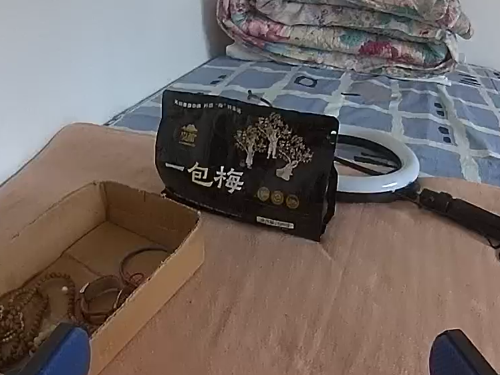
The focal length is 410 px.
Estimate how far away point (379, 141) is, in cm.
70.2
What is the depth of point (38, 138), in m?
0.67
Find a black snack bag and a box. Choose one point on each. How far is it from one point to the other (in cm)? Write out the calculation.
Black snack bag: pixel (251, 162), depth ≈ 49.7 cm
Box: pixel (87, 232), depth ≈ 49.2 cm
Gap across the image ≈ 22.5 cm
Depth gap = 49.7 − 49.2 = 0.5 cm
Total distance = √(gap across the image² + depth gap²) = √(22.5² + 0.5²) = 22.5 cm
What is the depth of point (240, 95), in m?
0.95
